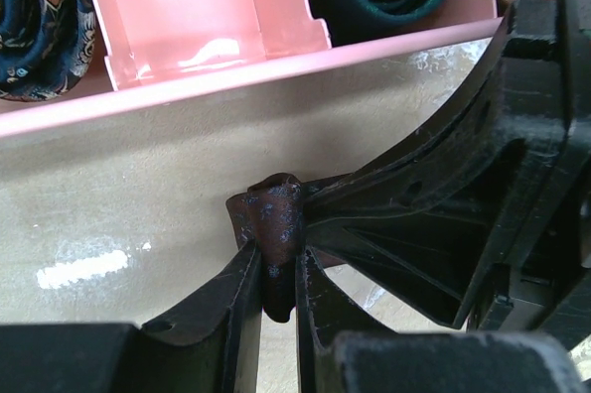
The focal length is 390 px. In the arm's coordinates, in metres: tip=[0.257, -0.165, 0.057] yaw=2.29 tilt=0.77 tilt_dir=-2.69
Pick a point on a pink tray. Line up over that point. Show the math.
Pink tray: at (159, 52)
Spot straight below the gripper: (280, 250)
Error right in the picture ≈ -0.045 m
Error up in the picture ≈ 0.079 m
Picture right, in the arm's axes = (cos(yaw), sin(yaw)) = (cos(2.29), sin(2.29)) = (-0.659, 0.752)
Picture up, in the arm's axes = (-sin(yaw), cos(yaw)) = (-0.752, -0.659)
Move = error right × picture right + error up × picture up = -0.045 × (-0.659, 0.752) + 0.079 × (-0.752, -0.659) = (-0.030, -0.086) m
Target = tip + move = (0.257, -0.165) + (-0.030, -0.086) = (0.227, -0.251) m
Distance to move = √((-0.030)² + (-0.086)²) = 0.091 m
Lined up before the move (within 0.02 m)? 0.091 ≥ 0.02, so no
